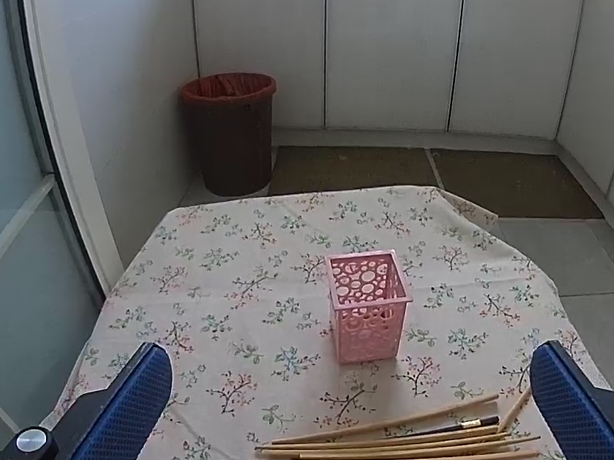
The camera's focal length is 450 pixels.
> Is the pink perforated holder seen at 368,307 at a larger or smaller distance from the camera than the red-lined bin seen at 229,131? Say farther or closer.
Closer.
> The pink perforated holder seen at 368,307 stays put; if you carried the red-lined bin seen at 229,131 there, would you move it right or left across the image?
Right.
> With respect to the picture, does the pink perforated holder seen at 368,307 head down or up to reach the red-lined bin seen at 229,131?
Up.
> Please say whether the pink perforated holder seen at 368,307 is narrow enough for gripper fingers that open to 20 centimetres. (Y/N)
Y.
